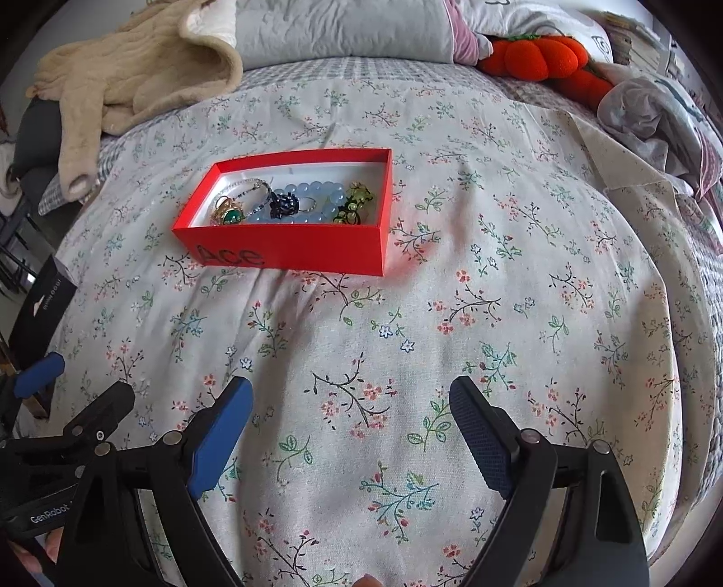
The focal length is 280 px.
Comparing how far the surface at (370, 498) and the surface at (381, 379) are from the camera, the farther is the surface at (381, 379).
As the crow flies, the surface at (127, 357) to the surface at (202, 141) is 41.7 centimetres.
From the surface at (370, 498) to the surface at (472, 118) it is 48.7 centimetres.
